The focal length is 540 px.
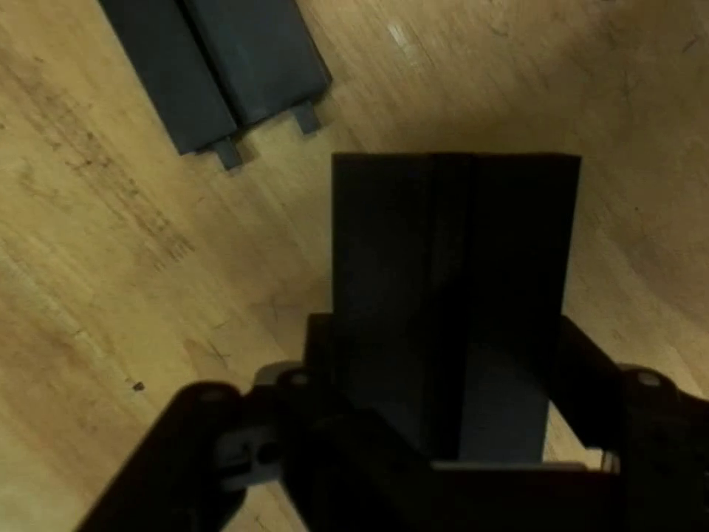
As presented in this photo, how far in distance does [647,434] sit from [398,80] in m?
0.167

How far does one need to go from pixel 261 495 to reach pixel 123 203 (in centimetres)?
16.9

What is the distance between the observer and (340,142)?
0.759ft

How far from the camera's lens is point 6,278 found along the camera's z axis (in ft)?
0.845

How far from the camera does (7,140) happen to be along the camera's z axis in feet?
0.776

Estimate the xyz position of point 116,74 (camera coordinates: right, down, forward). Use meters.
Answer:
(-0.100, -0.080, 0.226)

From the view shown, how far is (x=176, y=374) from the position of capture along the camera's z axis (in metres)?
0.269

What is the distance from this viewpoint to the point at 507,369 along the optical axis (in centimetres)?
15.9

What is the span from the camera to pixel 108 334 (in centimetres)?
26.4

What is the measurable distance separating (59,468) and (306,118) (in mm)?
234

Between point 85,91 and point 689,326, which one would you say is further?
point 689,326

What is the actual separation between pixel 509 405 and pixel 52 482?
0.861 feet

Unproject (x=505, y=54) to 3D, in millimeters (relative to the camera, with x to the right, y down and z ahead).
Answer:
(60, -84, 218)

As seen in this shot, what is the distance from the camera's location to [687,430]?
0.099 meters

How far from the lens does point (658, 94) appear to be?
221mm

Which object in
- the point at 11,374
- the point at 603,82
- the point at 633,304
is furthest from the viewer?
the point at 11,374

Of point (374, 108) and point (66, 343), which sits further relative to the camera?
point (66, 343)

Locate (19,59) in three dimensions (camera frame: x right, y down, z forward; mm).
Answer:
(-141, -87, 225)

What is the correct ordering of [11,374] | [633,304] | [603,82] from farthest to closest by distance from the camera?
[11,374] > [633,304] > [603,82]

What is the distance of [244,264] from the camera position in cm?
25.0

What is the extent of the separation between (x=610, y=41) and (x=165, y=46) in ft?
0.557

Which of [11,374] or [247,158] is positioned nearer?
[247,158]

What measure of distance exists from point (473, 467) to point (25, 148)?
23.5 cm
